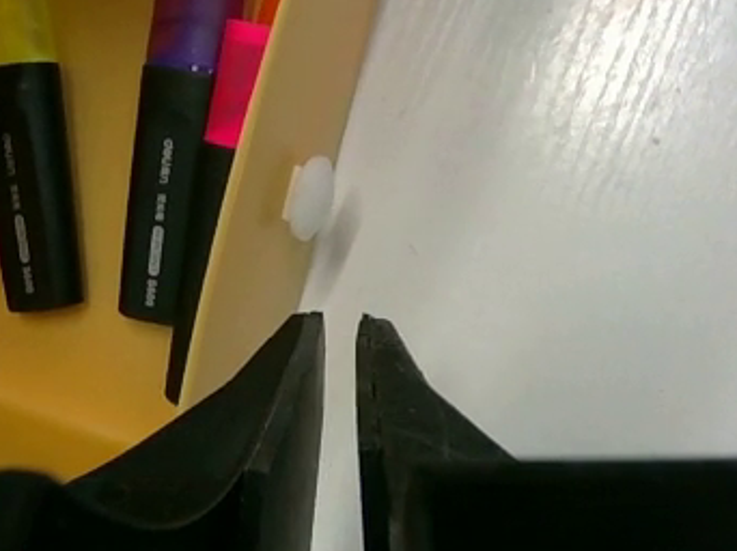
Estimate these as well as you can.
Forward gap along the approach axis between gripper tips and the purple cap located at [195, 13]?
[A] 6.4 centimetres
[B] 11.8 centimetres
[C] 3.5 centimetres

B

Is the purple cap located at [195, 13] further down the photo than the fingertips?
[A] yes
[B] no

B

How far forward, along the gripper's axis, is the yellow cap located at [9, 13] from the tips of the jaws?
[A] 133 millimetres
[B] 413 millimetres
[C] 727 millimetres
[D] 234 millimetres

A

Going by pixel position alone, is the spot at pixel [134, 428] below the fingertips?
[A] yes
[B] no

A

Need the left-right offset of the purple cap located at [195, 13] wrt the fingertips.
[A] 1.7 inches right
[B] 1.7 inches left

B

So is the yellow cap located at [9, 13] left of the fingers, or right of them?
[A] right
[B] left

B

